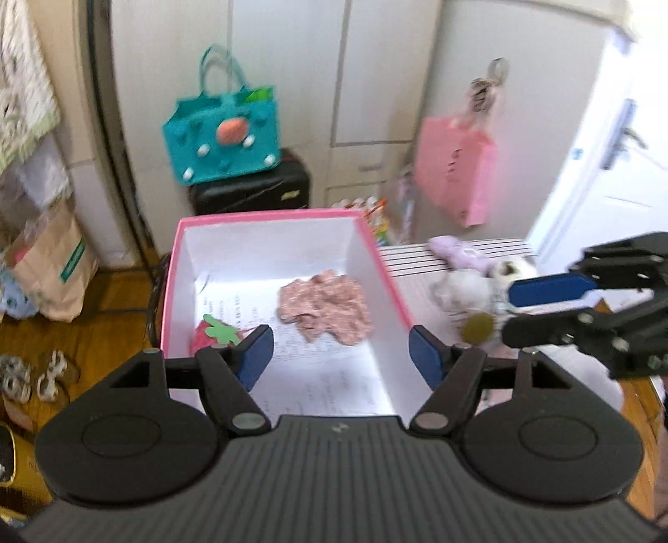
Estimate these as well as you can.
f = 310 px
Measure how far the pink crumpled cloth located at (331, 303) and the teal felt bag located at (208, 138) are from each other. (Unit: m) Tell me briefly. Around 0.592 metres.
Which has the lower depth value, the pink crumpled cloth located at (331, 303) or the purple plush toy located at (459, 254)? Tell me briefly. The pink crumpled cloth, it seems.
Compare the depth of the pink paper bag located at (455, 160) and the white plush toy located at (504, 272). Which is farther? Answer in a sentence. I think the pink paper bag.
